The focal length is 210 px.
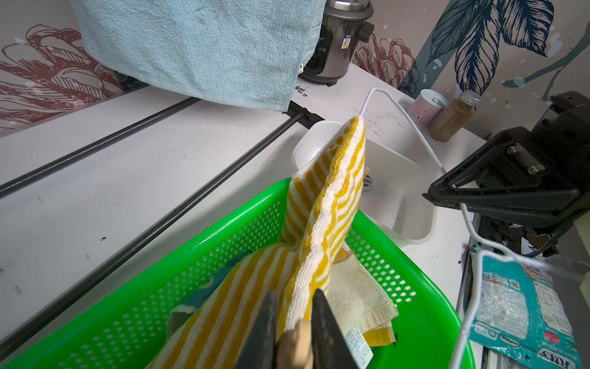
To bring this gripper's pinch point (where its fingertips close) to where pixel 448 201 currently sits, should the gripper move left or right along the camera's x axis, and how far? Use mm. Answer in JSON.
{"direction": "right", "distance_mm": 131}

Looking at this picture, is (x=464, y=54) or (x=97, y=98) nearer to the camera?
(x=97, y=98)

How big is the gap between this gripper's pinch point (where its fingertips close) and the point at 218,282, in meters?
0.163

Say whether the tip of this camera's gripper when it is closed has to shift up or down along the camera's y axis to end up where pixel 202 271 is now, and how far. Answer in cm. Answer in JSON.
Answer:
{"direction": "down", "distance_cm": 4.0}

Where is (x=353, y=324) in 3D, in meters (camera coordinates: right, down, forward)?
(0.074, 0.167, 0.256)

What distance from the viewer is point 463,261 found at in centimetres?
36.5

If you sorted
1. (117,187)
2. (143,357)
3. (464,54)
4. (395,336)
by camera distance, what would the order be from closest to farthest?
1. (143,357)
2. (395,336)
3. (117,187)
4. (464,54)

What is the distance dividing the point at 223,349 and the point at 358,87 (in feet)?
2.169

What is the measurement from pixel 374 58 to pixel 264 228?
2.342 feet

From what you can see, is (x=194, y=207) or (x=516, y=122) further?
(x=516, y=122)

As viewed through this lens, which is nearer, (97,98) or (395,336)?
(395,336)

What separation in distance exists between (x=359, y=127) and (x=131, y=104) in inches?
18.65

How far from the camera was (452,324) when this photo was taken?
0.211 m

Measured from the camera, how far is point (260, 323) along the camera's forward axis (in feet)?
0.240

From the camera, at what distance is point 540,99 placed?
20.76 inches

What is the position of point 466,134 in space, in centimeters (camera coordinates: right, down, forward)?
(50.1, -12.5, 60.1)

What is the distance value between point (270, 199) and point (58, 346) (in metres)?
0.198

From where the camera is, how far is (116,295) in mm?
171

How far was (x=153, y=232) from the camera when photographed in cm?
29.2

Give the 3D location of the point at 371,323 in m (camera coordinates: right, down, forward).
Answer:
(0.100, 0.172, 0.267)

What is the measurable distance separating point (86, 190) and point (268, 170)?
0.279m

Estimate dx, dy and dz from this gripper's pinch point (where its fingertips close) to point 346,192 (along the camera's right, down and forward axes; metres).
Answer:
(0.039, -0.042, 0.056)

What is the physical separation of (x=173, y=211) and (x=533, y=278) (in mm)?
567

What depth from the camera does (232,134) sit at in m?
0.430

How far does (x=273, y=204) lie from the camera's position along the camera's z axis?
0.261 metres

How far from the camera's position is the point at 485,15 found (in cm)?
50.5

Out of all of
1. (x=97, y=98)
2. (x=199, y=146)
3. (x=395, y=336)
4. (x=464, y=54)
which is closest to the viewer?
(x=395, y=336)
